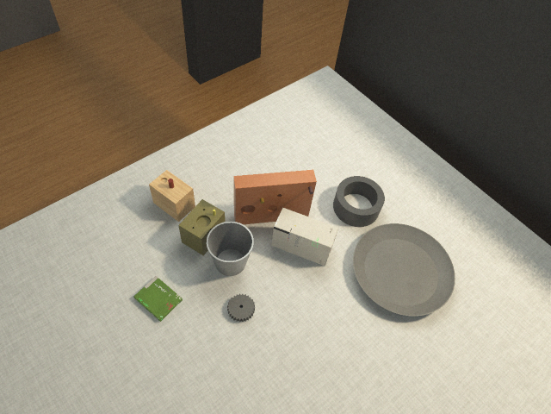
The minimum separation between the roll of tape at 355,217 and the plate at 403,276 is 0.020 m.
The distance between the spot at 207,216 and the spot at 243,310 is 0.202 m.
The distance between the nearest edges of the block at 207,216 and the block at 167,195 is 0.033 m.
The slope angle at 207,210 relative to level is 2°.
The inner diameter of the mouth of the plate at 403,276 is 0.209 m.
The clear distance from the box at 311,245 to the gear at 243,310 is 0.129 m.
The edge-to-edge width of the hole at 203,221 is 0.029 m.
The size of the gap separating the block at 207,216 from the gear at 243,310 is 0.115 m.
